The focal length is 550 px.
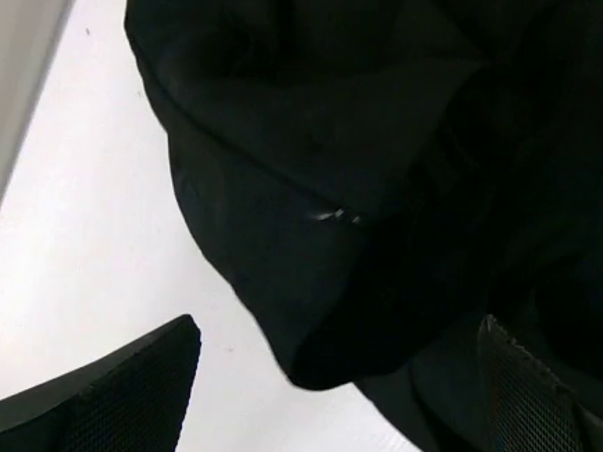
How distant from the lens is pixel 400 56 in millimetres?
309

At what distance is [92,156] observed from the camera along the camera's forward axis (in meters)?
0.478

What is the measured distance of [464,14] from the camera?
0.295m

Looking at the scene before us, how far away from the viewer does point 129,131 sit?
0.451 m

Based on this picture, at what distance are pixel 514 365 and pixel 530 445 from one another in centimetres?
1.6

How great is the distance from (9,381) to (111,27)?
1.193 ft

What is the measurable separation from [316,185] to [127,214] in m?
0.302

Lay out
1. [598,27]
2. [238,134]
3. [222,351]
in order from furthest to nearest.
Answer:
[222,351] > [598,27] > [238,134]

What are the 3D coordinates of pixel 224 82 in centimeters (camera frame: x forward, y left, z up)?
(23.5, 3.1, 5.9)

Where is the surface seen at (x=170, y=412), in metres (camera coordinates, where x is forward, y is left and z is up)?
(0.126, 0.030, -0.043)

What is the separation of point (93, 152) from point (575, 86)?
0.376 meters

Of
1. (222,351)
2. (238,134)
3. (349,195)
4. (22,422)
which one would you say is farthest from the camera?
(222,351)

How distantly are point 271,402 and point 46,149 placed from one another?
0.307 m

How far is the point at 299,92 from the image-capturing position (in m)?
0.214

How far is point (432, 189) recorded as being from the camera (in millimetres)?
283

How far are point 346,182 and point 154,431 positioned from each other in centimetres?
10.5

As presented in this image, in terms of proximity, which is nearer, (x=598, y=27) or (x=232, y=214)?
(x=232, y=214)

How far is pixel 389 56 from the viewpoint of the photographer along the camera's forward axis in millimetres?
315

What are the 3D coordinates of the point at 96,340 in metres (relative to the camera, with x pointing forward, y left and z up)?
(0.489, 0.178, -0.100)

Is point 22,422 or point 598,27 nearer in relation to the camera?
point 22,422

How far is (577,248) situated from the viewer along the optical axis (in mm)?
260

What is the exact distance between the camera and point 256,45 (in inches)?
12.09

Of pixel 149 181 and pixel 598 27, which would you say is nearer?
pixel 598 27
